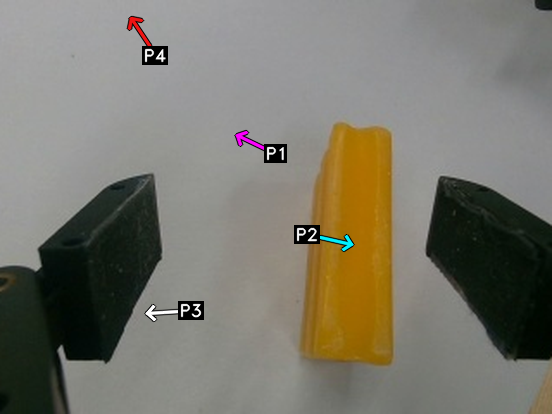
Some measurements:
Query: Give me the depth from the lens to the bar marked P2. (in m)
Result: approximately 0.163 m
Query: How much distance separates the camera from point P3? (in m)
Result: approximately 0.210 m
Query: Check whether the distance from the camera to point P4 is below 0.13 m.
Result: no
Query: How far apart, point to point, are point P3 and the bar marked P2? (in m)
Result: approximately 0.123 m
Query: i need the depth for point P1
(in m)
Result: approximately 0.256 m
